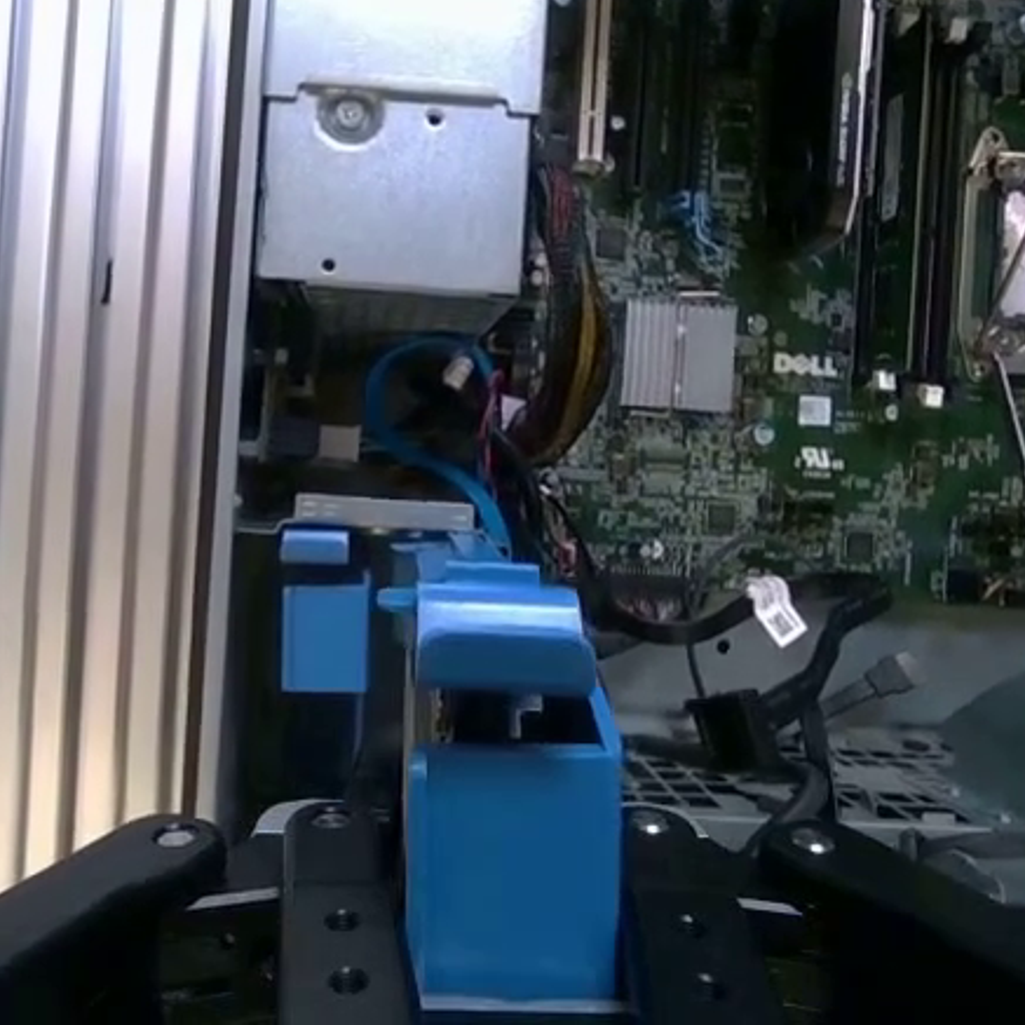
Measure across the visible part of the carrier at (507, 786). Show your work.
True span ≈ 2.4 cm
Edges: (405, 791), (620, 782)
Span in the image = √((620 − 405)² + (791 − 782)²) = 215 px
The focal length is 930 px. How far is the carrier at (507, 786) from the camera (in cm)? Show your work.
Distance = focal length × true span ÷ span in the image = 930 × 2.4 ÷ 215 = 10.4 cm
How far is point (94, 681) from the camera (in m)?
0.388
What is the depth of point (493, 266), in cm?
21.9
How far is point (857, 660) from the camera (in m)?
0.380
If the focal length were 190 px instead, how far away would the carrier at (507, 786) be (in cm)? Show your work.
Distance = focal length × true span ÷ span in the image = 190 × 2.4 ÷ 215 = 2.1 cm
